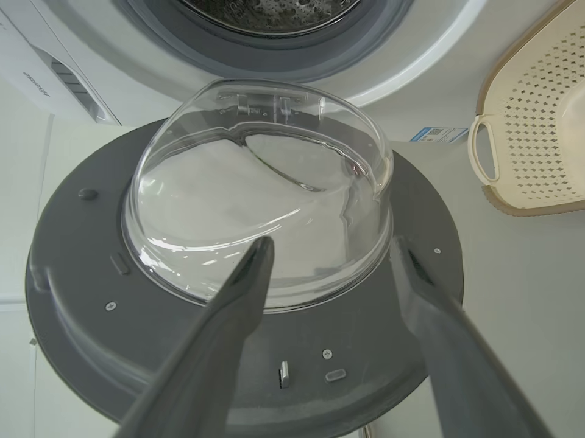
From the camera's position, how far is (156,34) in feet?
1.142

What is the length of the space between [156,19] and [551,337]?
0.707 m

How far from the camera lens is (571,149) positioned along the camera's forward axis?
34.5 centimetres

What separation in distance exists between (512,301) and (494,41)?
436mm

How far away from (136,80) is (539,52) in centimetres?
49.5

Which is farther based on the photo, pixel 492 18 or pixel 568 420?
pixel 568 420

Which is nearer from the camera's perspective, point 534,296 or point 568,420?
point 568,420

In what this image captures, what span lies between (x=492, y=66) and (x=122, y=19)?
44.7 centimetres

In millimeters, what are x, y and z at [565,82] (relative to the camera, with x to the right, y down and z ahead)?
(339, -171, 331)

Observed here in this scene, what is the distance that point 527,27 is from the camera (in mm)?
304

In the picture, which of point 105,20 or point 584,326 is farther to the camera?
point 584,326

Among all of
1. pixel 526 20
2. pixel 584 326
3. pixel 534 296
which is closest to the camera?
pixel 526 20

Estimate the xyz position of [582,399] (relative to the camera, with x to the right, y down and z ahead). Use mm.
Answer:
(410, 258, 371)

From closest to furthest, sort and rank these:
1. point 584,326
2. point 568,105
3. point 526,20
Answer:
point 526,20
point 568,105
point 584,326

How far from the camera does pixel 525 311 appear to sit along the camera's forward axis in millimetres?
484

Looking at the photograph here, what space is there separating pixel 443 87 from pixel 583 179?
22.4 cm

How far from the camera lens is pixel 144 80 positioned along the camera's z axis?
15.49 inches

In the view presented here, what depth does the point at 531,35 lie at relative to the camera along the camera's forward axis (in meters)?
0.310

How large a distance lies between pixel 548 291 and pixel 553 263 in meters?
0.047

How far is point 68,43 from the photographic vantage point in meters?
0.338

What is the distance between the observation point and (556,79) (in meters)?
0.335

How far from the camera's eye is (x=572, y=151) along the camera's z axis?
345 mm

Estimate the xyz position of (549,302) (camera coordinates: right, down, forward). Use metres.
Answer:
(0.418, 0.136, 0.443)
